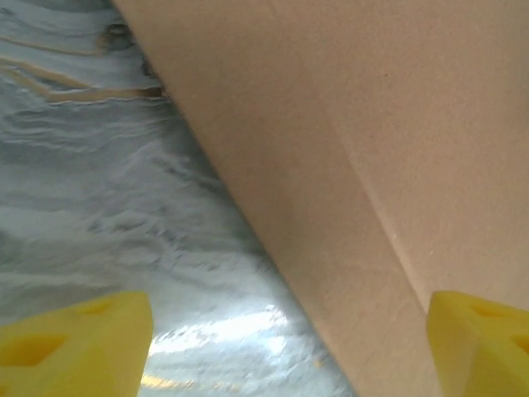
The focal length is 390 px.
With 6 inches more along my pointing direction, would I still be short of the box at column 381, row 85?
(1) Yes
(2) No
=> 2
